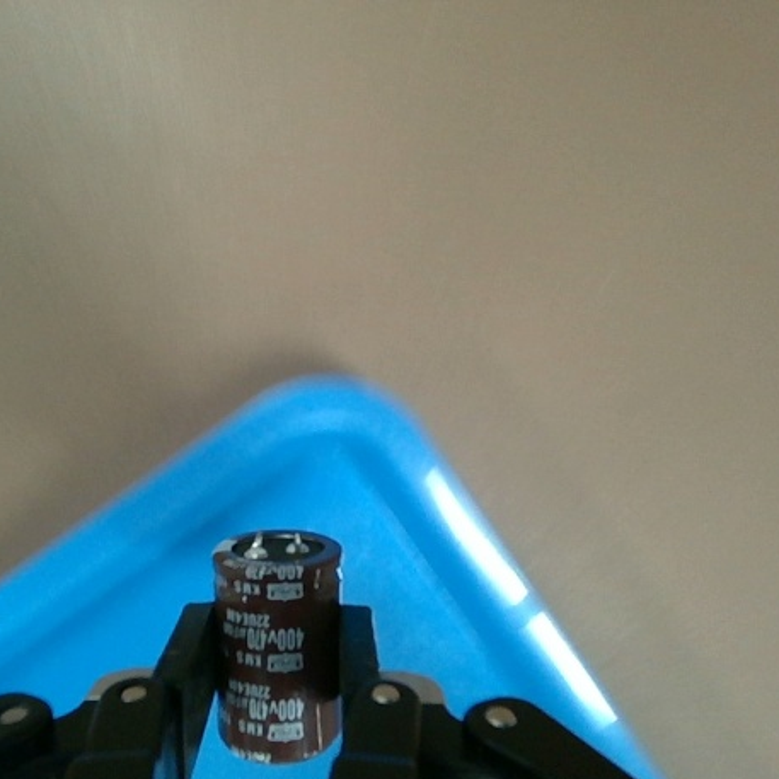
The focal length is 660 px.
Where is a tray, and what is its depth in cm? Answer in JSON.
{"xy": [483, 565], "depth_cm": 20.6}
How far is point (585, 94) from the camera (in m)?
0.23
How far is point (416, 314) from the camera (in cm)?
22.9
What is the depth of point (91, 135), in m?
0.22
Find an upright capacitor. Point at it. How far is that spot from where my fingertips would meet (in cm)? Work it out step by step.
Where the fingertips would meet: pixel (275, 666), depth ≈ 16.4 cm
Upright capacitor: pixel (275, 645), depth ≈ 13.8 cm
Ahead = object depth - fingertip depth = 13.8 - 16.4 = -2.6 cm
Right of the fingertips ≈ 0.2 cm
Down from the fingertips ≈ -1.4 cm
Distance = sqrt(ahead^2 + right^2 + down^2) = sqrt((-2.6)^2 + 0.2^2 + (-1.4)^2) = 3.0 cm
